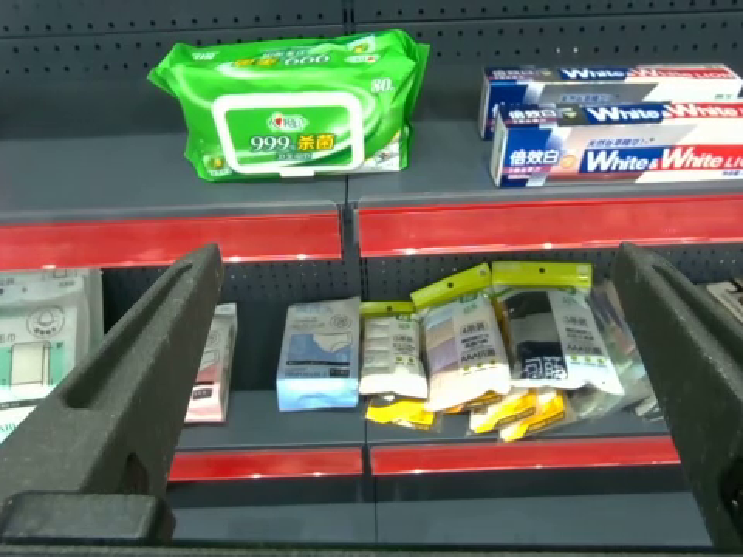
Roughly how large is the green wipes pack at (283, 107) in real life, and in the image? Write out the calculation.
True size ≈ 18.3 cm
Endpoints: (185, 113), (415, 99)
Size in pixels = √((415 − 185)² + (113 − 99)²) = 230 px
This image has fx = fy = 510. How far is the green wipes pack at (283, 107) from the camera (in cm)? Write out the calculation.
Depth = focal length × true size / size in pixels = 510 × 18.3 / 230 = 40.6 cm
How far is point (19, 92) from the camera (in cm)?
62.7
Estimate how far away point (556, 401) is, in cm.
68.9
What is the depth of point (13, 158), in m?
0.50
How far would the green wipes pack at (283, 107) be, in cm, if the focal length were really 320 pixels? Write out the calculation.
Depth = focal length × true size / size in pixels = 320 × 18.3 / 230 = 25.5 cm
